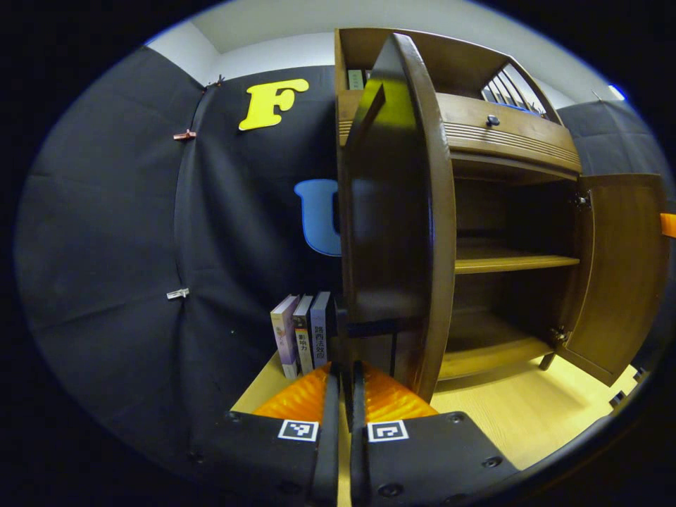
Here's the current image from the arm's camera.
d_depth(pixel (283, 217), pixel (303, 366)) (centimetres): 24.0
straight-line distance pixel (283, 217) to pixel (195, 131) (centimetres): 63.7
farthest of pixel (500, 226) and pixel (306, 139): pixel (306, 139)
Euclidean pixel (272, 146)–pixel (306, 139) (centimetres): 13.5
